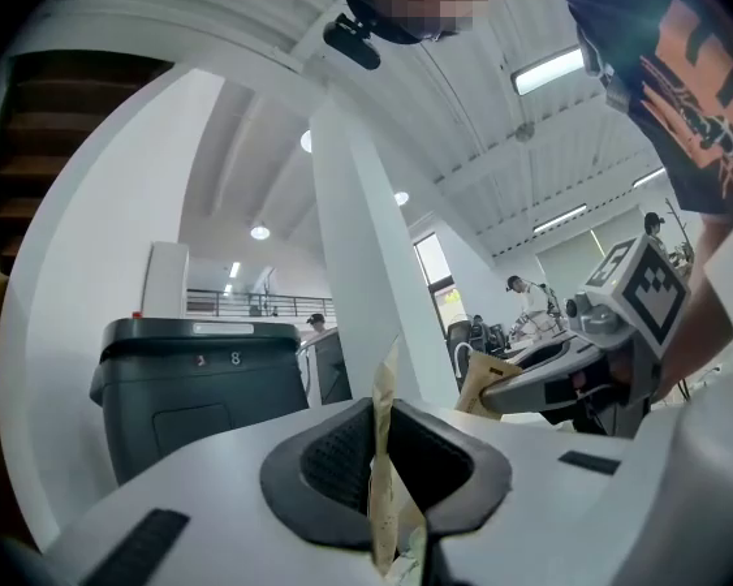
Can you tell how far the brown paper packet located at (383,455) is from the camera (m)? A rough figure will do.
About 0.09 m

